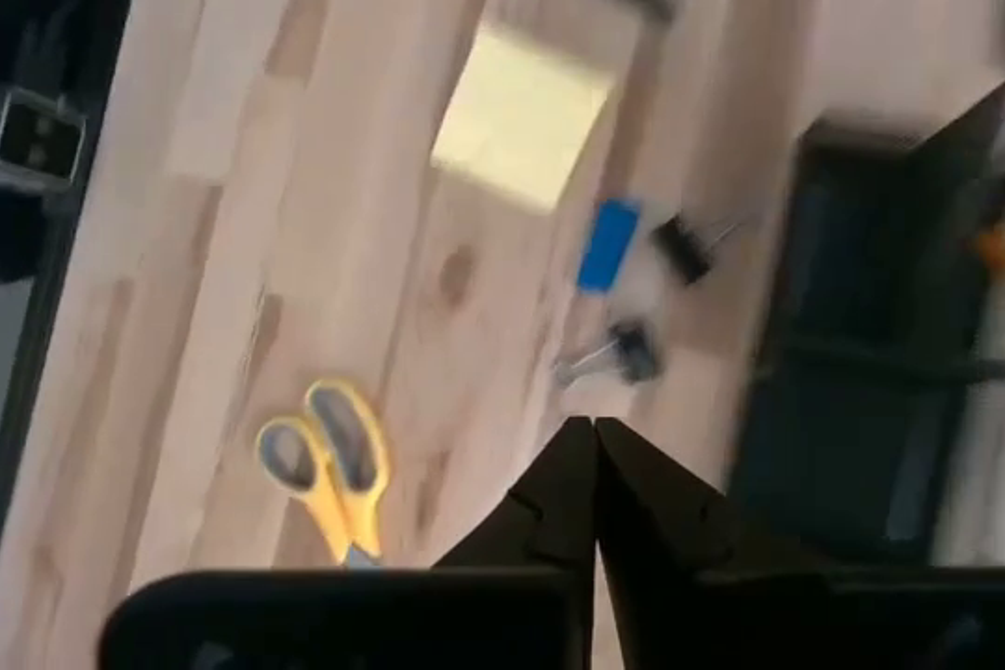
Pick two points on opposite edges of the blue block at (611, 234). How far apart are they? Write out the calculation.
Physical size ~ 4.9 cm
Opposite edges: (594, 290), (622, 202)
Apparent size = sqrt((622 - 594)**2 + (290 - 202)**2) = 92 px
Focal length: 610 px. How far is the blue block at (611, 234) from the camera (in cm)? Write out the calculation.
Distance = focal length * physical size / apparent size = 610 * 4.9 / 92 = 32.5 cm
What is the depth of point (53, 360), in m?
0.372
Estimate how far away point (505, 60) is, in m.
0.320
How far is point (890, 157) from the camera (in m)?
0.300
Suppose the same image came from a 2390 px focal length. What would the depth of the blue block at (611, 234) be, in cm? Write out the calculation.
Distance = focal length * physical size / apparent size = 2390 * 4.9 / 92 = 127.3 cm
